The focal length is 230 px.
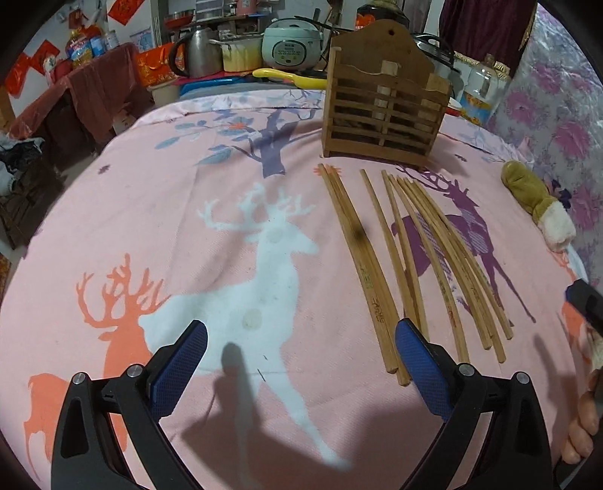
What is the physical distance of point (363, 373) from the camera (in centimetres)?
12.4

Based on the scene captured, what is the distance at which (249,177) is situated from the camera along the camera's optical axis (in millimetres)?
221

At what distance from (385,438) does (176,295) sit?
0.535 feet

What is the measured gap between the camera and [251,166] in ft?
0.77

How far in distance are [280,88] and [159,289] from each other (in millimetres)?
609

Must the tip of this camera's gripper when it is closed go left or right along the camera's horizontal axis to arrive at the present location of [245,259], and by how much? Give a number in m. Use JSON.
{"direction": "left", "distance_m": 0.041}

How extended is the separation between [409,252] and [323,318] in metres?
0.09

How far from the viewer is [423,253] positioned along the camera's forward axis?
0.18 metres

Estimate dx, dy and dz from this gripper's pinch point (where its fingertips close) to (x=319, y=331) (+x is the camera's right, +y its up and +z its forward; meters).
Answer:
(0.010, -0.012, 0.008)

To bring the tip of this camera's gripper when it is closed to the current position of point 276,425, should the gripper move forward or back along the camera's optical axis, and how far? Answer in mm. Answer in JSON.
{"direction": "back", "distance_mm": 28}

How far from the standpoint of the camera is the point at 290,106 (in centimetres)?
36.0

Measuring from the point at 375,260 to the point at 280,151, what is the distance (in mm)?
174

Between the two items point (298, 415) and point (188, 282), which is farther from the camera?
point (188, 282)

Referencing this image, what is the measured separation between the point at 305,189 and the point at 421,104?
0.18 meters

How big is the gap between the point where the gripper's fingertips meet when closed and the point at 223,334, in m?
0.05

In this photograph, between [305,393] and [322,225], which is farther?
[322,225]

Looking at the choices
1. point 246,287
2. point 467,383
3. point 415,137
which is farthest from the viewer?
point 415,137

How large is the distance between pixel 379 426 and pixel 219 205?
0.21m

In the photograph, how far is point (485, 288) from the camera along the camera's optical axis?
6.45 inches

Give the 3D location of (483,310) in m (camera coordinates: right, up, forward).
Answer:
(0.154, -0.046, 0.150)

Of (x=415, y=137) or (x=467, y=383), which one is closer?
(x=467, y=383)

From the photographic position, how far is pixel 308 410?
109mm

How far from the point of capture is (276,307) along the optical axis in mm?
145

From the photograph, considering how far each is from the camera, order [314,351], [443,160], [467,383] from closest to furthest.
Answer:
[467,383] < [314,351] < [443,160]

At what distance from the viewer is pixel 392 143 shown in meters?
0.25

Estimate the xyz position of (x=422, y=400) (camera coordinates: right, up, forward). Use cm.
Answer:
(7.6, -9.1, 11.3)

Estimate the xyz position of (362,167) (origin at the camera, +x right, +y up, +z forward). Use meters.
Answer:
(0.071, 0.105, 0.253)
